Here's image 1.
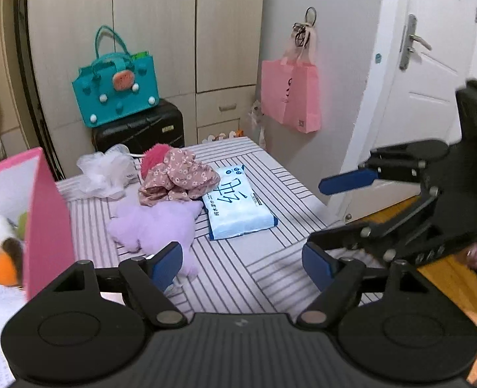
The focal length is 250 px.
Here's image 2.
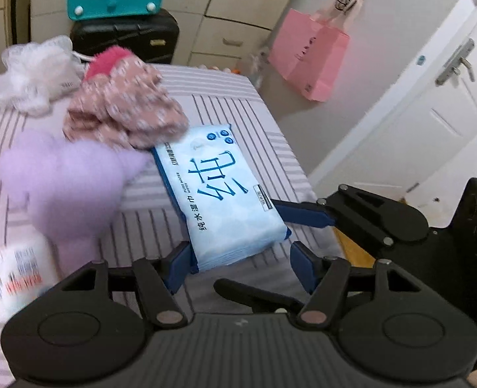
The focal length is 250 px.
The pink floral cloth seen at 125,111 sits 139 millimetres from the camera.
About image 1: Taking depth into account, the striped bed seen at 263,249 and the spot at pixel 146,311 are 227 millimetres apart.
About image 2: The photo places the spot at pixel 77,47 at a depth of 510 millimetres.
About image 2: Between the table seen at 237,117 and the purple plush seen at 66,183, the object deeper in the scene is the table.
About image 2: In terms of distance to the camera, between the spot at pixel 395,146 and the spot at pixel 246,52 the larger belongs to the spot at pixel 246,52.
